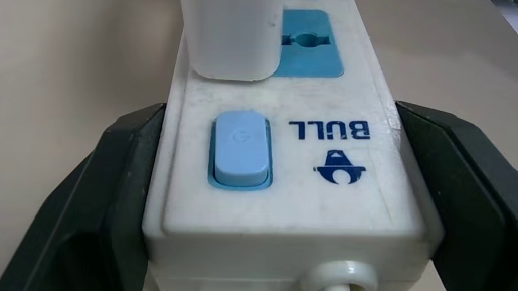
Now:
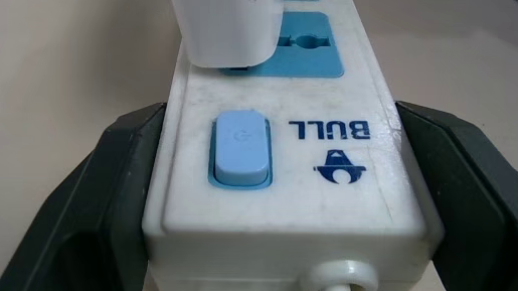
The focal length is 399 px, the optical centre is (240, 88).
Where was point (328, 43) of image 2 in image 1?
[328, 42]
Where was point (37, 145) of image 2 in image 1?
[27, 135]
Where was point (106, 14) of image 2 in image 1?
[101, 4]
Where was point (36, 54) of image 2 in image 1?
[28, 43]
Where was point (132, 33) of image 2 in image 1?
[127, 24]
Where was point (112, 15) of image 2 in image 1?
[107, 5]
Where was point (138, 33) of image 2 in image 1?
[133, 24]
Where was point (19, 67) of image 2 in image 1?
[11, 56]
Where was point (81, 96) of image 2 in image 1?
[74, 86]
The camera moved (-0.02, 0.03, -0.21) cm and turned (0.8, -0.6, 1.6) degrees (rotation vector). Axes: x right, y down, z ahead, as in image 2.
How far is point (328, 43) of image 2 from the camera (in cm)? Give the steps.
Same point in image 1: (328, 42)
Lens distortion: small
With the camera's turn undone = (328, 42) rotated by (-0.8, 0.6, -1.6) degrees = (331, 45)
Shift in x = 331 − 328 = 3 px, too small to triangulate
Depth by eye ≈ 11.7 cm
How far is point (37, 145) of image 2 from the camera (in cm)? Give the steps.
Same point in image 1: (27, 135)
Lens distortion: small
With the camera's turn undone = (27, 135) rotated by (-0.8, 0.6, -1.6) degrees = (33, 146)
Shift in x = 33 − 37 = -4 px, too small to triangulate
Depth by eye ≈ 12.6 cm
